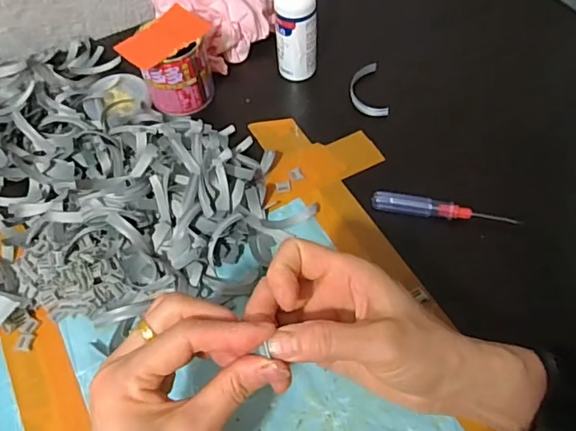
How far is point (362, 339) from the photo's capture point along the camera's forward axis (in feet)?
0.861

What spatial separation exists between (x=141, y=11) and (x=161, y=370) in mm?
482

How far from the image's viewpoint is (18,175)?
0.463 metres

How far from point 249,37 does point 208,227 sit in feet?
0.776

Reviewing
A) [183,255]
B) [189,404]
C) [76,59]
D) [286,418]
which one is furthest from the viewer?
[76,59]

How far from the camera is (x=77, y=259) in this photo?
416 millimetres

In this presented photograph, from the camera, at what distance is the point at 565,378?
0.290 metres

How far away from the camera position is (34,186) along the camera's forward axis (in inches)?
18.65

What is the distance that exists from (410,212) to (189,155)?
19.9 cm

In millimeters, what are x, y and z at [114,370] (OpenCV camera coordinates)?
(-83, 74, 246)

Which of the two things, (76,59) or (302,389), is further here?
(76,59)

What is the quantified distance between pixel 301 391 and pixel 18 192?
0.313 m

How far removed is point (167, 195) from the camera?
0.434m

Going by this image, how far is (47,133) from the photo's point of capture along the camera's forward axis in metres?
0.488

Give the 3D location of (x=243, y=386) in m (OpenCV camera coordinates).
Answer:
(-0.023, 0.088, 0.266)

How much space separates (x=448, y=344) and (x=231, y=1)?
1.349 feet

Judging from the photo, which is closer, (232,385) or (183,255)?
(232,385)

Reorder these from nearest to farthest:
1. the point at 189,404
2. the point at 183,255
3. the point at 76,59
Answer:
the point at 189,404
the point at 183,255
the point at 76,59

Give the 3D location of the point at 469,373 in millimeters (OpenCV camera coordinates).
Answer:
(101, 88, 287)

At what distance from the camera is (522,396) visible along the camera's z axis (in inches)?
11.67

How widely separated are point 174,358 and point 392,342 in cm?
11.0

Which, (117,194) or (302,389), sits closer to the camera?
(302,389)

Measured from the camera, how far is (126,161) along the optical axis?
478 millimetres
